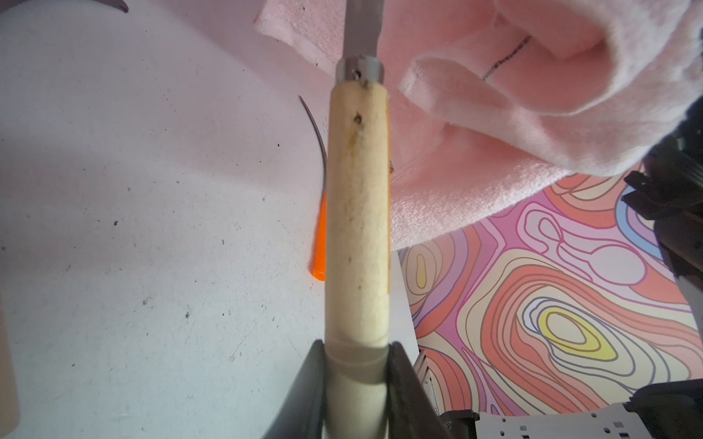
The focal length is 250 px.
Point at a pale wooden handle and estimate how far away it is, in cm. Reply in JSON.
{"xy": [357, 281], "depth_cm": 7.9}
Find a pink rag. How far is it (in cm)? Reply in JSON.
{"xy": [535, 90], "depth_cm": 11.0}
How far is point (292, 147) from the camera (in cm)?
37.9
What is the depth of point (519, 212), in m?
0.645
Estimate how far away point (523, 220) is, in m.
0.639
